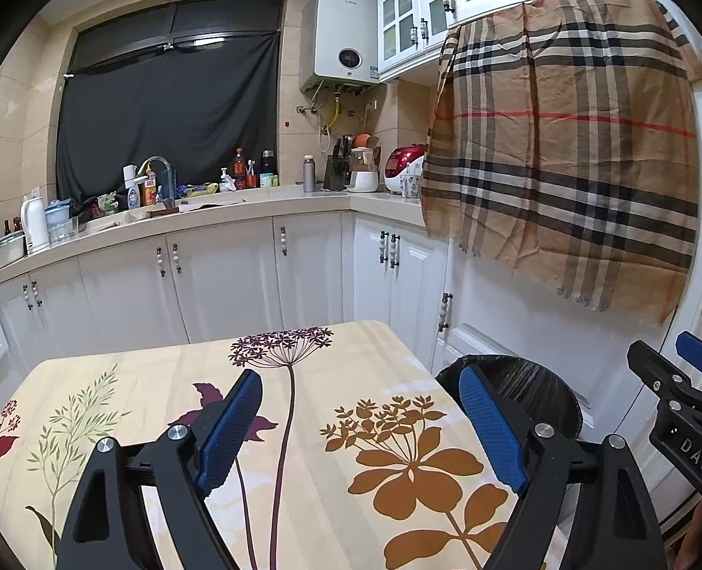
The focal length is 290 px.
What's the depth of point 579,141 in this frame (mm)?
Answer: 306 millimeters
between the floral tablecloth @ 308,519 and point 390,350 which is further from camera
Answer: point 390,350
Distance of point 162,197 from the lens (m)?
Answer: 1.277 meters
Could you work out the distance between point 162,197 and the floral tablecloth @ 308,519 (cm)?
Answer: 163.5 centimeters
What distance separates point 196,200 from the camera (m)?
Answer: 1.370 meters
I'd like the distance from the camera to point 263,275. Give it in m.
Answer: 1.152 meters
